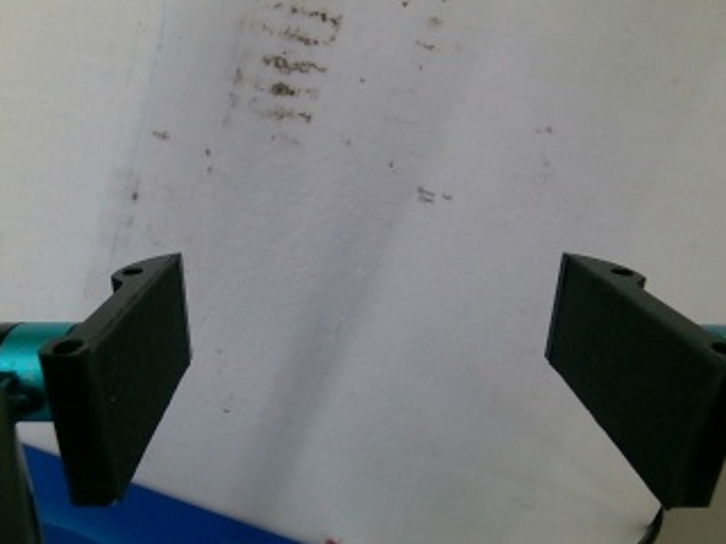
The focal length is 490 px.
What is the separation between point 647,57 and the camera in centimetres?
21.7

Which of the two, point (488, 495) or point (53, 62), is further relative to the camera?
point (488, 495)

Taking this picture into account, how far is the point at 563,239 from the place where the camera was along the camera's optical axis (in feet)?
0.75

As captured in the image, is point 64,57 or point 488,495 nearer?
point 64,57

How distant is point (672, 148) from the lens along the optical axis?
0.733 feet

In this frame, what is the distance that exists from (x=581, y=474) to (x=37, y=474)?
0.27 metres

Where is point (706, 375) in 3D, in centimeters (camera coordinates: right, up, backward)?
(4.8, -1.5, -7.3)

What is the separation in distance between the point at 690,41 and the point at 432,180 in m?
0.12

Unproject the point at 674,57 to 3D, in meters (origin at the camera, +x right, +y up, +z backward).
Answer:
(0.132, 0.091, -0.217)

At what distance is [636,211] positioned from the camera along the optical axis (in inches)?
8.97

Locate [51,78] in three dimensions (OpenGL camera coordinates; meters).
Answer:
(-0.145, 0.090, -0.216)

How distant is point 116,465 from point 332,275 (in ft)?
0.54

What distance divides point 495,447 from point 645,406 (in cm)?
17.5

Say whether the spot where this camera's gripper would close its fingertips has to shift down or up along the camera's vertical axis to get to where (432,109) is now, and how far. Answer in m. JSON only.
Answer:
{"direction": "up", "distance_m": 0.078}

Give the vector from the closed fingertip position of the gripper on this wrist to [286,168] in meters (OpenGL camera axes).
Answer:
(-0.037, 0.054, -0.110)

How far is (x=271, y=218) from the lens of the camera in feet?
0.74

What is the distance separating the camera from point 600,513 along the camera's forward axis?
0.25 meters

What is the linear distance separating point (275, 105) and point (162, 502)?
0.21 meters

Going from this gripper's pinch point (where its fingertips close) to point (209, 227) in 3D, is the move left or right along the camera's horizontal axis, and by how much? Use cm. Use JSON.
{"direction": "left", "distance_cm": 7.4}

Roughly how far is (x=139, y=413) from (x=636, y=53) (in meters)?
0.24

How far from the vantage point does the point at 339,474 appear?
0.25 meters

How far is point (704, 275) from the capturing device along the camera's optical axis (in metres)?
0.23

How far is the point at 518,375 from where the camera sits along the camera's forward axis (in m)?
0.24

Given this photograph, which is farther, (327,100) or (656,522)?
(656,522)

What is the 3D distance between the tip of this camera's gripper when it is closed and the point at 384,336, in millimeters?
127
